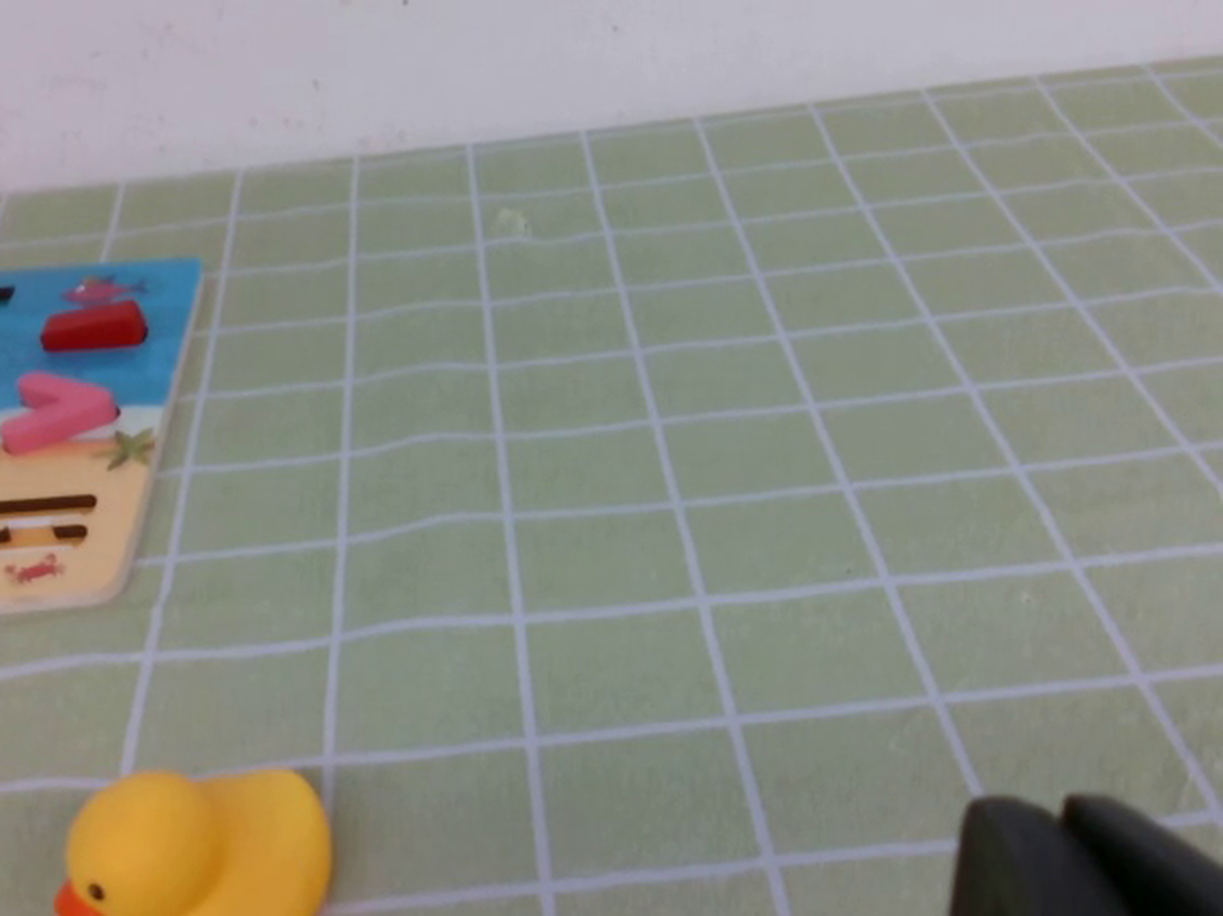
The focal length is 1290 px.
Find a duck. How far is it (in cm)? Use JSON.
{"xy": [194, 880], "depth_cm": 28.3}
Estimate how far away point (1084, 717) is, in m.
0.345
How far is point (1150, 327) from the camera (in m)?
0.462
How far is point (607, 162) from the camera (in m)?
0.571
